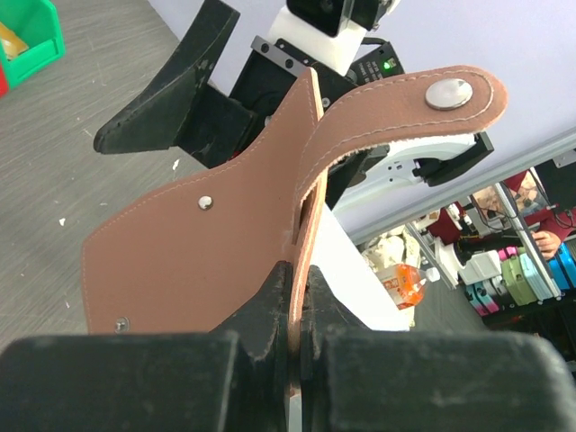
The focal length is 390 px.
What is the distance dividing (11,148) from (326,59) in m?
0.428

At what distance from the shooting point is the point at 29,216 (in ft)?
1.524

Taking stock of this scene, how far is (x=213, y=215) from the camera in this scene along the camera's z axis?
0.164m

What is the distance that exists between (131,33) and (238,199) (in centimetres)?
72.7

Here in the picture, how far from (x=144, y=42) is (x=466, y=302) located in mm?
5109

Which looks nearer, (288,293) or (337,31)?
(288,293)

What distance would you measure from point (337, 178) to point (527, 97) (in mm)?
732

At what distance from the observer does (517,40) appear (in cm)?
71.8

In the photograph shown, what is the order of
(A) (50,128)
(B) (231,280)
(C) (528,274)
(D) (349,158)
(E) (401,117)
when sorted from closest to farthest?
(E) (401,117), (B) (231,280), (D) (349,158), (A) (50,128), (C) (528,274)

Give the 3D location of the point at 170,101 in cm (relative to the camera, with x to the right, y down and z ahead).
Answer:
(-7.0, -6.9, 23.6)

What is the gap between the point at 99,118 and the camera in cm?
60.4

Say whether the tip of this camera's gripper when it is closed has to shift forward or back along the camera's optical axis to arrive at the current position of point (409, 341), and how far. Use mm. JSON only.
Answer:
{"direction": "back", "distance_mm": 116}

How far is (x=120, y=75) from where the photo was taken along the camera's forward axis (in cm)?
67.5

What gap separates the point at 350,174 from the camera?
23.8cm

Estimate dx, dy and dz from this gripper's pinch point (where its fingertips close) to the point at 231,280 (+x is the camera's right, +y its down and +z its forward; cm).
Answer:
(-2.5, 0.7, 0.5)

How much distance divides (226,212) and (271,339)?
0.096 metres

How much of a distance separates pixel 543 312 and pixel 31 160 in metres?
5.681

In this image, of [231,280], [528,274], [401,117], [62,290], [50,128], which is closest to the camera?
[401,117]

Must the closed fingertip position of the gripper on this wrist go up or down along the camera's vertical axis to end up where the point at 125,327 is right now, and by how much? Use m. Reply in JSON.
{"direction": "down", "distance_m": 0.029}

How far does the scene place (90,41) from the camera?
65.3 centimetres

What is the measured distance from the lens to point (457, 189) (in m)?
0.903

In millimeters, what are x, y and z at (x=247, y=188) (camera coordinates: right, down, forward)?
(-17, -11, 162)

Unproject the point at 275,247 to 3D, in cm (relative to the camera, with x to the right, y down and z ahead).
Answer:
(-0.5, 1.2, 15.0)

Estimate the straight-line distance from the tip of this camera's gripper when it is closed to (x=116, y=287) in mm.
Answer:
83

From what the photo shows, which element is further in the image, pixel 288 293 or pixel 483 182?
pixel 483 182

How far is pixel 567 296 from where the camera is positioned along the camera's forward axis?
14.963 feet

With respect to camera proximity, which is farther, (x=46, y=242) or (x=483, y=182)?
(x=483, y=182)
